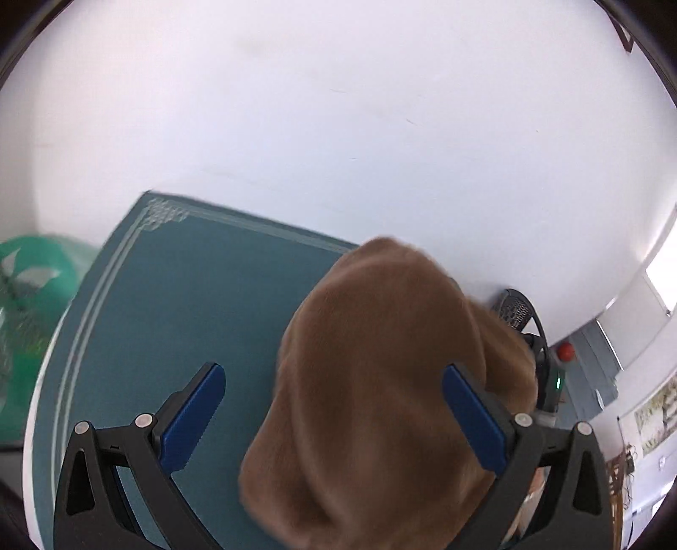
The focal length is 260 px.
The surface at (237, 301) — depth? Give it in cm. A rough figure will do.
33
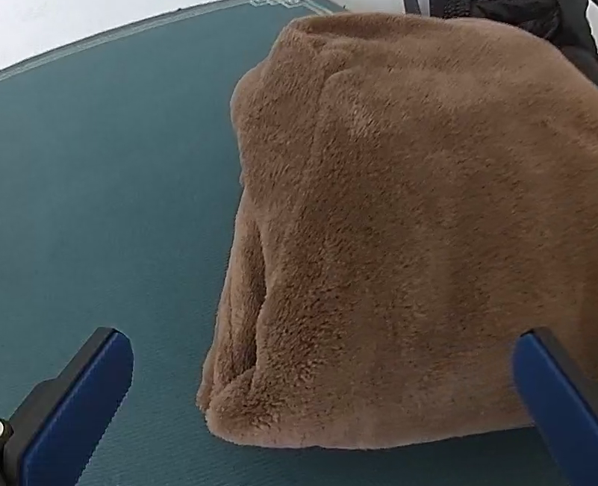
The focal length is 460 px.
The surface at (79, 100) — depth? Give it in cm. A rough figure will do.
47
